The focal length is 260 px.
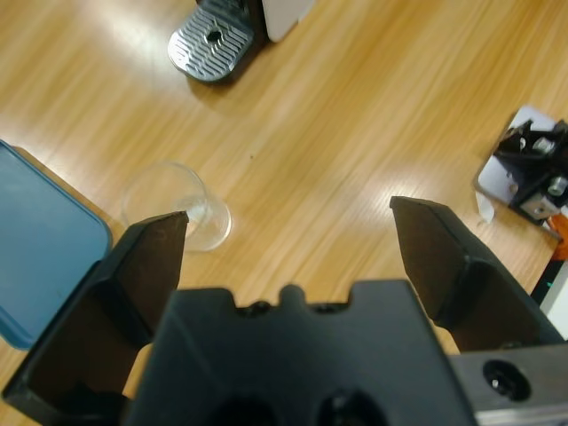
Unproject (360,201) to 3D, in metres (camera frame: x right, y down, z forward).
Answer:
(0.078, -0.032, 0.291)

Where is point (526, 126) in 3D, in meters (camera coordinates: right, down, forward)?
(0.232, -0.102, 0.253)

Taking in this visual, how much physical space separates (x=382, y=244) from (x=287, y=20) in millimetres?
278

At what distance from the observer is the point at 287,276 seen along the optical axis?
0.285 m

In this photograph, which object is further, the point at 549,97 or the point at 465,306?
the point at 549,97

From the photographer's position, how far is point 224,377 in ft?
0.140

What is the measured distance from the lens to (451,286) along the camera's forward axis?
7.9cm

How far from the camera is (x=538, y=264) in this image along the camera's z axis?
271 millimetres

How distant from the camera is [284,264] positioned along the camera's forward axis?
11.28 inches

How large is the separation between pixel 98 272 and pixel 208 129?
275mm

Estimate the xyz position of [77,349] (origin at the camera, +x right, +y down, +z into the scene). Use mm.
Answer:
(-52, 29, 64)

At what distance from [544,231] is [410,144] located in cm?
16.5

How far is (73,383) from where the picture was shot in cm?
6.1

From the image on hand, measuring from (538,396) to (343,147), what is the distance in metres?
0.284

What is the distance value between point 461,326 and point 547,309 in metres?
0.283

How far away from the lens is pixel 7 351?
0.287 meters

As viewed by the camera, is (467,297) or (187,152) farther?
(187,152)

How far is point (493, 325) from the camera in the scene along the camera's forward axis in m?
0.070

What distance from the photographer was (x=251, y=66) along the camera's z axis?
317mm

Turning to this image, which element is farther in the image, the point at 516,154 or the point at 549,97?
the point at 549,97

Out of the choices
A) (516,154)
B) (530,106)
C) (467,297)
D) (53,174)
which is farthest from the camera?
(53,174)

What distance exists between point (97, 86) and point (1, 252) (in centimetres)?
23.3

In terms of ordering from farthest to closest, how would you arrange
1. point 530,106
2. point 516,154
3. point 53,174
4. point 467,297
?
point 53,174 > point 530,106 > point 516,154 > point 467,297
